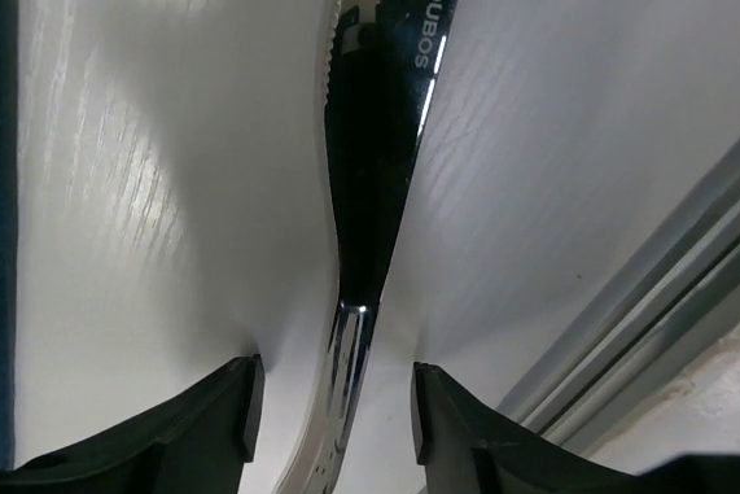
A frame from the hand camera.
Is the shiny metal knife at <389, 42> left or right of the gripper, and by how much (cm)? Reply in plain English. In the left-right direction, the shiny metal knife at <389, 42> is displaced from the claw by 1.3 cm right.
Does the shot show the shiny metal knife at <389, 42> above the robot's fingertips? Yes.
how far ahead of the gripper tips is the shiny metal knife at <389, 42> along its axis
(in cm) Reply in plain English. Ignoring sideways offset, the shiny metal knife at <389, 42> is ahead of the fingertips along the gripper's pointing direction by 1.9 cm.
